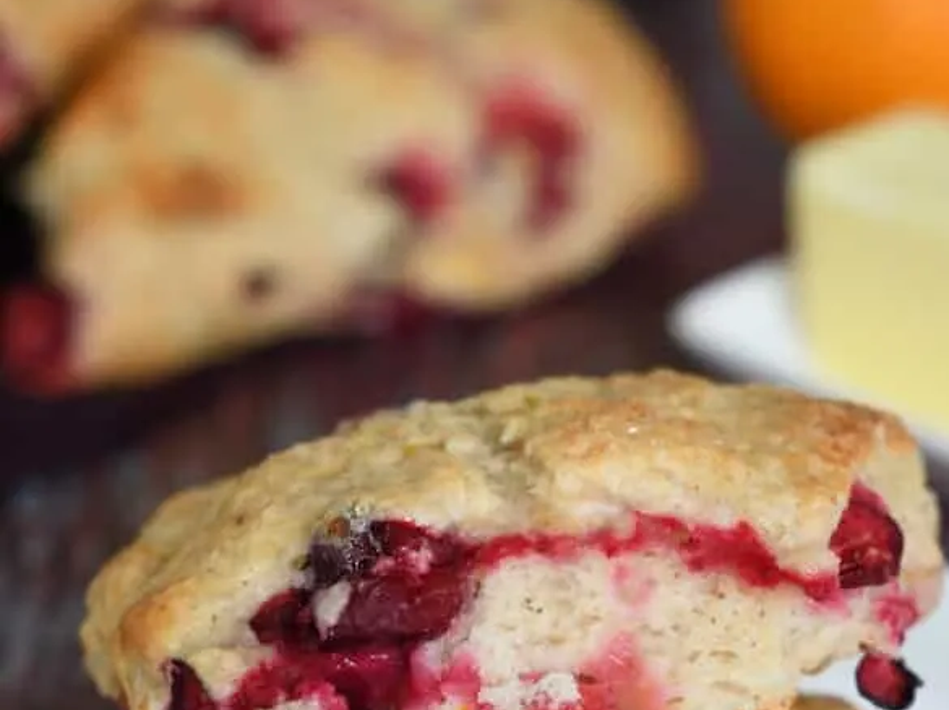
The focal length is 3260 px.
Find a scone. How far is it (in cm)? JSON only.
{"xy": [515, 590], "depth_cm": 29.6}
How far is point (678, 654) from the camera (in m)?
0.30
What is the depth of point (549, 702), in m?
0.30
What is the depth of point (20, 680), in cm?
39.4
